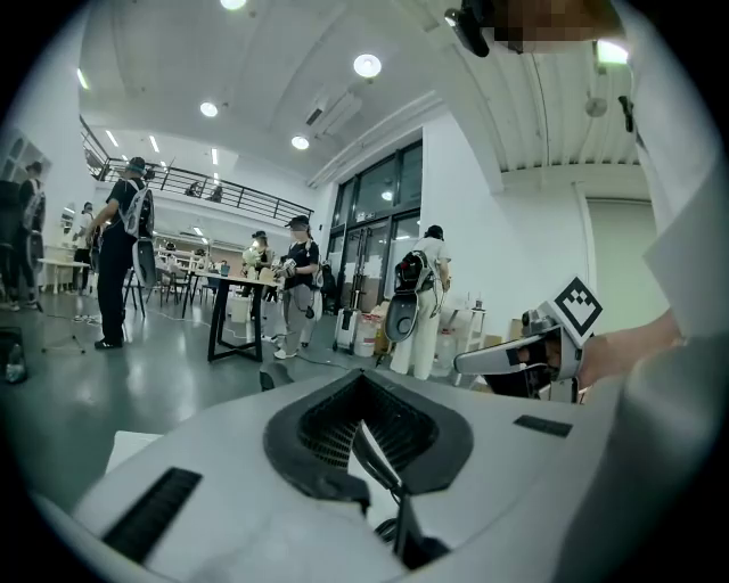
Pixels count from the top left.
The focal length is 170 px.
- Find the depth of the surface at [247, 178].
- 182.3in, roughly.
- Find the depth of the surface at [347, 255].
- 185.7in, roughly.
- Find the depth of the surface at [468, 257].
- 82.5in, roughly.
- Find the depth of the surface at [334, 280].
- 181.5in, roughly.
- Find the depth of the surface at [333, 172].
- 198.8in, roughly.
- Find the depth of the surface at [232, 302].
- 94.1in, roughly.
